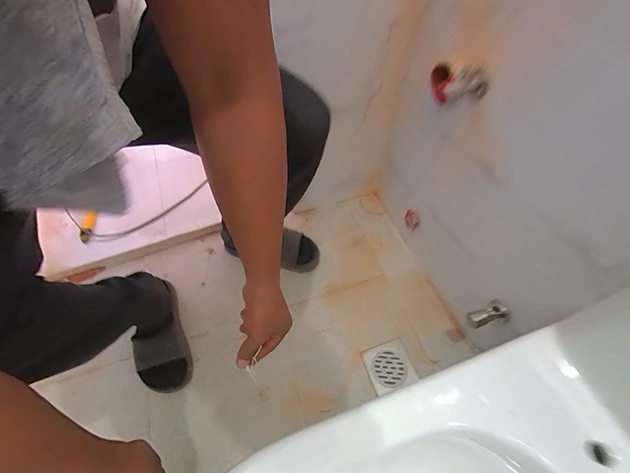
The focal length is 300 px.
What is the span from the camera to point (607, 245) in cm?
34.7

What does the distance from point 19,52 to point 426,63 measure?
0.601m

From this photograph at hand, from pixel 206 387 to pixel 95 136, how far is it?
0.649 meters

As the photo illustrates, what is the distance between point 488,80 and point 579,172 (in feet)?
0.598

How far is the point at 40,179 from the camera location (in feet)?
0.493

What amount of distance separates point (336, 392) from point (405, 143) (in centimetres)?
57.8

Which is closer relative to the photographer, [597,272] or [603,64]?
[603,64]

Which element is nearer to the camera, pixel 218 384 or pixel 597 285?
pixel 597 285

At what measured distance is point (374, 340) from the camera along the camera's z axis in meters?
0.697

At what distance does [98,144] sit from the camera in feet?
0.513

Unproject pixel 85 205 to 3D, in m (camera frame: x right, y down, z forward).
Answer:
(-0.148, -0.020, 0.193)

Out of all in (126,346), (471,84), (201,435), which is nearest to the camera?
(471,84)

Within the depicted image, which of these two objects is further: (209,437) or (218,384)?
(218,384)

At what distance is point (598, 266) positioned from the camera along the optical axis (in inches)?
14.51

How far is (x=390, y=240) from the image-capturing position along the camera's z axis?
0.846m

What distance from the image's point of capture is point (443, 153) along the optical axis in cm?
59.5

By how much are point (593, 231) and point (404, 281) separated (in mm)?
452

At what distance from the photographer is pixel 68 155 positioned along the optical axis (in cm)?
15.3

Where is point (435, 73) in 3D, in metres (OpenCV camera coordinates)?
(0.204, -0.276, 0.507)

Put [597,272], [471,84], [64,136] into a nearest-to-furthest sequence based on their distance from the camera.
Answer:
[64,136]
[597,272]
[471,84]

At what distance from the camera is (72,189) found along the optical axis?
186 mm

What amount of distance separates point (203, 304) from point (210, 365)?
0.485 ft

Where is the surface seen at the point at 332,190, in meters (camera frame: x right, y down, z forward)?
(0.055, -0.145, 0.948)
